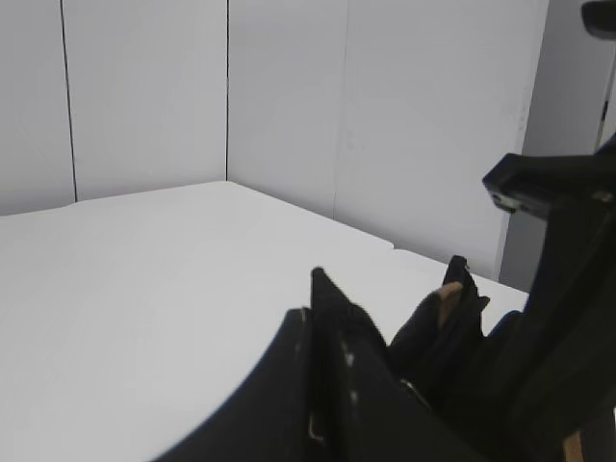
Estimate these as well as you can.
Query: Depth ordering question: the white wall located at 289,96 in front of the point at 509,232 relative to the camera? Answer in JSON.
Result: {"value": false}
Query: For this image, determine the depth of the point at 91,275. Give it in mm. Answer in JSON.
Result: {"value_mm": 574}
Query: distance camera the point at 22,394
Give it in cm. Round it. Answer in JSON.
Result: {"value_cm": 37}
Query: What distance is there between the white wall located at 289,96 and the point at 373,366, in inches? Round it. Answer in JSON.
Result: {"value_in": 33}
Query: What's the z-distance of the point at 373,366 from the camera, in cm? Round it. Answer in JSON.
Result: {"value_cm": 9}
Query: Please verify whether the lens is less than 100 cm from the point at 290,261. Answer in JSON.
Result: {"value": true}
